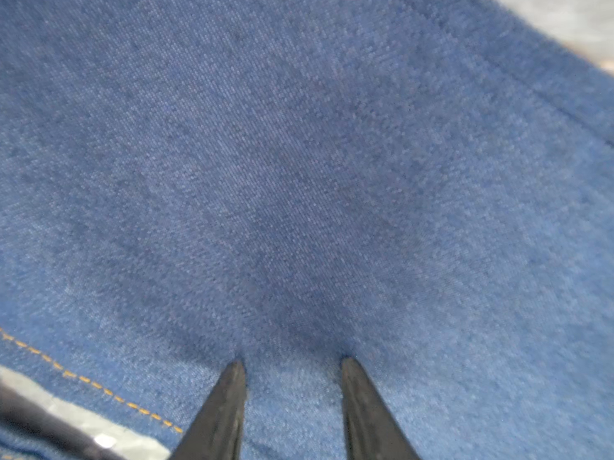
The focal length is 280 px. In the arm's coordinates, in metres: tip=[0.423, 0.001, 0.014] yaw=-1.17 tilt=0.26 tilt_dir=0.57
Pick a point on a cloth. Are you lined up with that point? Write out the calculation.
Cloth: at (288, 174)
Where the gripper would land: (284, 371)
Offset right in the image: about 0.001 m
Offset up in the image: about 0.065 m
Image right, in the arm's axes = (cos(yaw), sin(yaw)) = (cos(-1.17), sin(-1.17)) = (0.390, -0.921)
Image up, in the arm's axes = (-sin(yaw), cos(yaw)) = (0.921, 0.390)
Move = offset right * image right + offset up * image up = 0.001 * (0.390, -0.921) + 0.065 * (0.921, 0.390) = (0.060, 0.024) m
Target = tip + move = (0.423, 0.001) + (0.060, 0.024) = (0.483, 0.025) m
Length of the move = sqrt(0.060^2 + 0.024^2) = 0.065 m
Lined up (within 0.02 m)? 0.065 >= 0.02, so no
